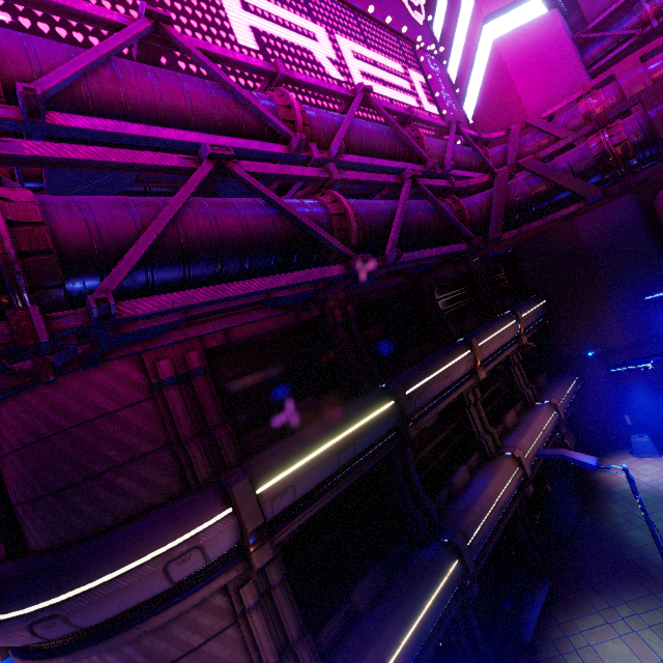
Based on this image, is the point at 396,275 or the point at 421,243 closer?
the point at 421,243

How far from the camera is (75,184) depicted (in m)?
5.13

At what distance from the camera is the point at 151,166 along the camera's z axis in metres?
4.32

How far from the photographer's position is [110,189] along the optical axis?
5.51 meters

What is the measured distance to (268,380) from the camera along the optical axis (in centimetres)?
865

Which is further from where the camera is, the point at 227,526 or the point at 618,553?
the point at 618,553

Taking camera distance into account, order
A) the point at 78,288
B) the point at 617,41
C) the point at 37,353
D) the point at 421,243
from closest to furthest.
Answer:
the point at 78,288
the point at 37,353
the point at 421,243
the point at 617,41

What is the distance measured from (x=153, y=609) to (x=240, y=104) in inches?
359

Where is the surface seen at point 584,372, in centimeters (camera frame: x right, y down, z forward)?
(1435, 232, 1878)

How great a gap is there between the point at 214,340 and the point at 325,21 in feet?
38.7

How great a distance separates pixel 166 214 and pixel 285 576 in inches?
297

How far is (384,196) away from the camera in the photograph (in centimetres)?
848

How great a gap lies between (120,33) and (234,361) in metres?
6.11

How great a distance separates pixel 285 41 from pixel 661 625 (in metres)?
20.2

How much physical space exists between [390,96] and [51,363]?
13.9 meters

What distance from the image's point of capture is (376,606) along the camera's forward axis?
26.7ft

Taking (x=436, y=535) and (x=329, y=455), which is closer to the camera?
(x=329, y=455)

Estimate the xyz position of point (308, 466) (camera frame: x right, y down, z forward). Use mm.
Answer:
(-507, 2939, 7207)

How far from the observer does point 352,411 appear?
28.0 feet

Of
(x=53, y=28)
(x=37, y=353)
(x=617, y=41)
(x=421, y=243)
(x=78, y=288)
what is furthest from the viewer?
(x=617, y=41)

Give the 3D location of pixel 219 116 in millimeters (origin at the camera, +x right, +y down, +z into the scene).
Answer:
(-2012, -3848, 5934)

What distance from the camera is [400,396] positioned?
9.45 m

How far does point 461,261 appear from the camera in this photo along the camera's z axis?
12078 mm
